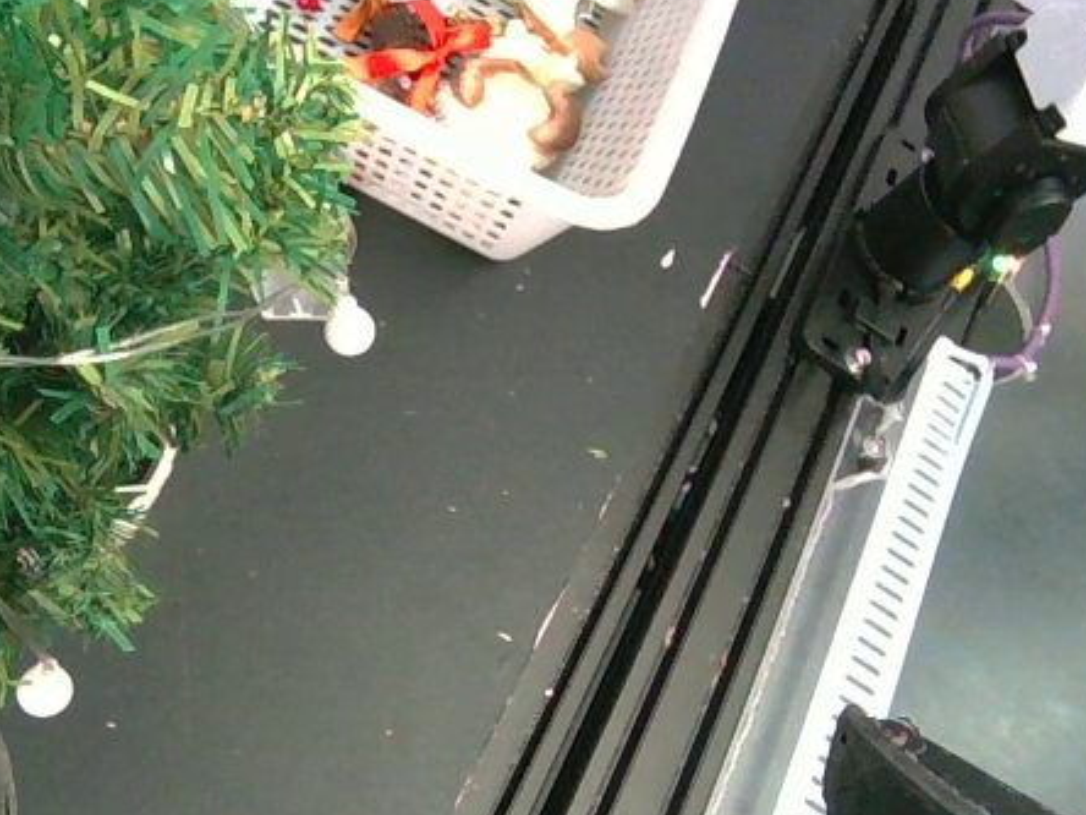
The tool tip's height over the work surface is 12.2 in.
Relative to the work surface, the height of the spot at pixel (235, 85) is 10.5 in.
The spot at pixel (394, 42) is 1.5 in above the work surface.
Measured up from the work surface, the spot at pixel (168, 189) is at 9.9 in.
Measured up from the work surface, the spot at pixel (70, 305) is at 8.1 in.
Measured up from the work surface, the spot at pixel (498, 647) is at 0.0 in.
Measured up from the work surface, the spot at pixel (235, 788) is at 0.0 in.
